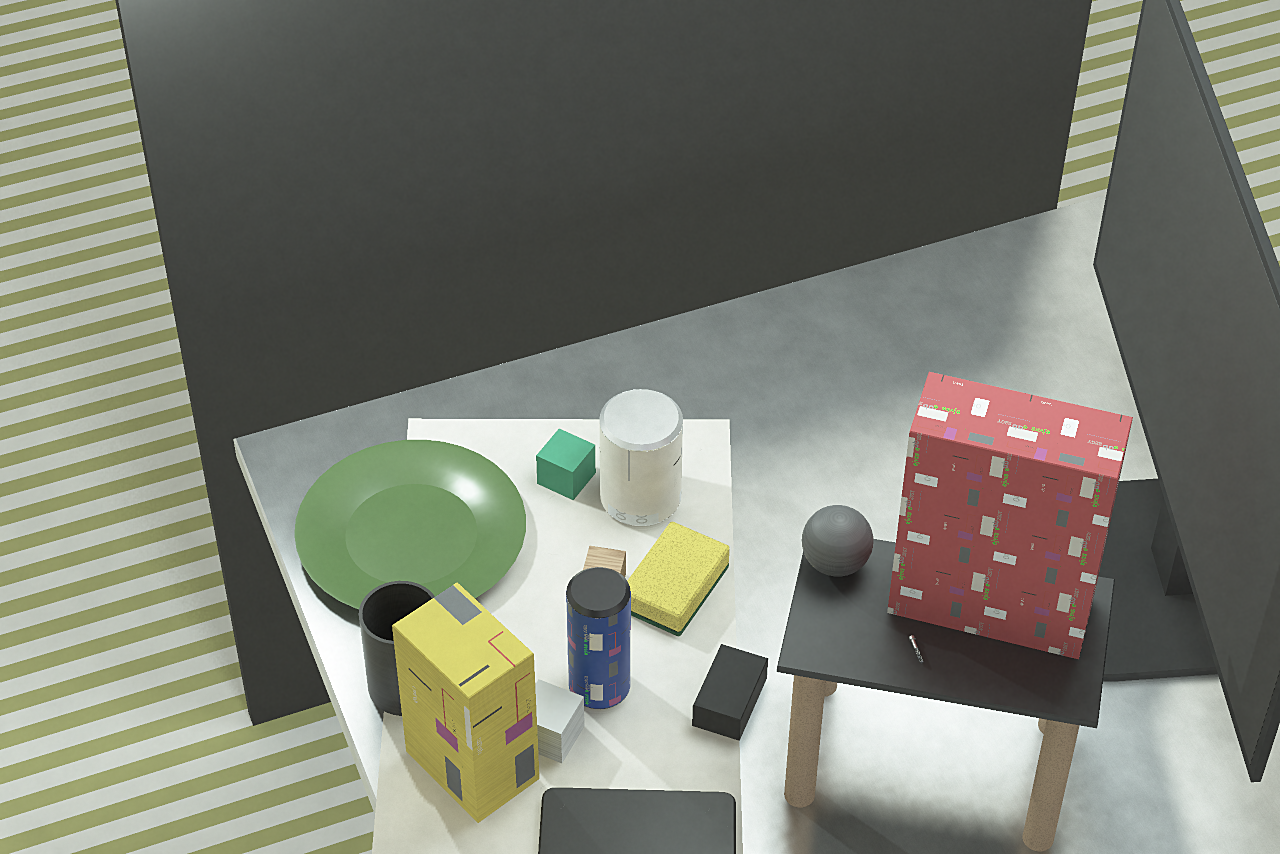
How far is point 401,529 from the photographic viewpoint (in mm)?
2283

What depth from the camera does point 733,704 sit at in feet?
6.96

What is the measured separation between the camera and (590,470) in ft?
7.62

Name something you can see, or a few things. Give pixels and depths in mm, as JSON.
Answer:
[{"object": "can", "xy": [640, 457], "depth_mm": 2218}]

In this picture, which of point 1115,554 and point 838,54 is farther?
point 838,54

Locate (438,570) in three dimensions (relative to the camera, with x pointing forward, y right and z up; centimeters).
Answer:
(225.1, -17.9, -12.8)

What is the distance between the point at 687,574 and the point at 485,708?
11.98 inches

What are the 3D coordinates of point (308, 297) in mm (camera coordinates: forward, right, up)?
(2501, -328, 128)

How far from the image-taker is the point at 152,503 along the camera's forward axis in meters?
3.18

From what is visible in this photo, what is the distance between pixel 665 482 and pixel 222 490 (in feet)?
1.99

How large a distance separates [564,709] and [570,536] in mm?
227

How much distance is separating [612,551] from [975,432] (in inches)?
19.33

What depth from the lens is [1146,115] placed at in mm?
2151

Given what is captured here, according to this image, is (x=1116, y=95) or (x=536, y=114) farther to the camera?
(x=1116, y=95)

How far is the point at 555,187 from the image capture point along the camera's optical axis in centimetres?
252.2

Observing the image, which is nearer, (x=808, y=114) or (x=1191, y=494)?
(x=1191, y=494)

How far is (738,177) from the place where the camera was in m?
2.61

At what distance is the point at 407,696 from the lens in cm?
205.2
